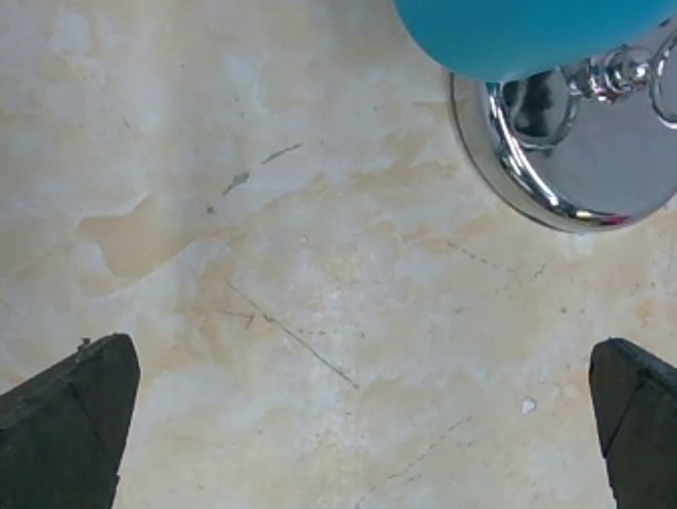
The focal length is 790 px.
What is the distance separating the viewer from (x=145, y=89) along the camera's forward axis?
0.981 ft

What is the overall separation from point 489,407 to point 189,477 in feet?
0.462

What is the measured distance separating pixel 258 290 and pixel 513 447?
0.149 m

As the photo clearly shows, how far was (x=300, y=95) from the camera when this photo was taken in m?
0.323

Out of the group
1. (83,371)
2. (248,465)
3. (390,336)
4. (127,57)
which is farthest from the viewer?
(390,336)

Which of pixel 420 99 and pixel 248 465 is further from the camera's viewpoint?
pixel 420 99

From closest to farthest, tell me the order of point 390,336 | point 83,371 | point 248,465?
point 83,371, point 248,465, point 390,336

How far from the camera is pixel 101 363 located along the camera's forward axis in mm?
133

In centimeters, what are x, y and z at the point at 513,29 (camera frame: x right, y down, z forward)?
(5.0, -6.4, 22.2)

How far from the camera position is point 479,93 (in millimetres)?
341

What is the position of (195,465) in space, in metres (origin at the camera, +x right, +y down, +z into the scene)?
(-0.057, 0.084, 0.312)

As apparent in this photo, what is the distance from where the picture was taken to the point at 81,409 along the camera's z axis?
0.123m

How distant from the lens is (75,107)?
290mm

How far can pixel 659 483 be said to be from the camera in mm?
114

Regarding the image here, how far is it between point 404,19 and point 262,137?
0.085m

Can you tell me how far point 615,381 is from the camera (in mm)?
135

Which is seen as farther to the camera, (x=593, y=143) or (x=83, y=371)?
(x=593, y=143)

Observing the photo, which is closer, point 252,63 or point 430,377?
point 252,63

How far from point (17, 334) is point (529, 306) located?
0.224 m

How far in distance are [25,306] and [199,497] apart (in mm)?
101

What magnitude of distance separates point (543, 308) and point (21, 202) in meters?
0.235

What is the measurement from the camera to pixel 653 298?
40.3 cm

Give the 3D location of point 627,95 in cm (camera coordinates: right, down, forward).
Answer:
(13.4, -7.3, 35.8)
